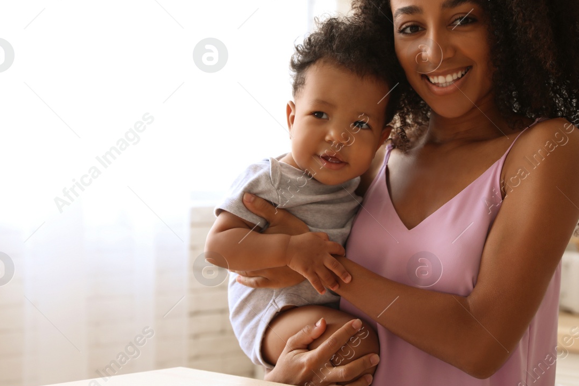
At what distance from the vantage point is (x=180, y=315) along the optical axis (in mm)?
3074

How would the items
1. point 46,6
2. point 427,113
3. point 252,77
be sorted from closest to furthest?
1. point 427,113
2. point 46,6
3. point 252,77

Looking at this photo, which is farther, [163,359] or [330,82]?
[163,359]

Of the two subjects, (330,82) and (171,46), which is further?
(171,46)

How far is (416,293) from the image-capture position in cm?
128

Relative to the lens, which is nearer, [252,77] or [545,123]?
[545,123]

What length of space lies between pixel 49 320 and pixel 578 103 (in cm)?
191

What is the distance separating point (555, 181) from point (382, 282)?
338mm

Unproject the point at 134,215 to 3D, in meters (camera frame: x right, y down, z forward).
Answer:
(-0.59, 0.08, 2.94)

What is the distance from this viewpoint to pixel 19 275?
2.58 metres

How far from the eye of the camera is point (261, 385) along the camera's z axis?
1.15m

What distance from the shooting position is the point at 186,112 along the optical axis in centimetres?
310

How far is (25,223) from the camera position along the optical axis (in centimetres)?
259

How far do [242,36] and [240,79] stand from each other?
0.65ft

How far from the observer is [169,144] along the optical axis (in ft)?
9.94

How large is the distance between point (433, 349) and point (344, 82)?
549 mm

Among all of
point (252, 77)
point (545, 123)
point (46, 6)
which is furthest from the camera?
point (252, 77)

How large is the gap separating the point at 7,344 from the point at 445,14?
189 cm

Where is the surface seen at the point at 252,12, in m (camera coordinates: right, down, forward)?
(-0.17, -0.81, 3.38)

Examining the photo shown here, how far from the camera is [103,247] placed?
9.44 ft

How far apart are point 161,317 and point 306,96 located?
1.71 metres

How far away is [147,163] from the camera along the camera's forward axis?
2.96 m

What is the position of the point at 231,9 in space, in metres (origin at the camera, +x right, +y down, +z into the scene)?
(-0.25, -0.79, 3.28)
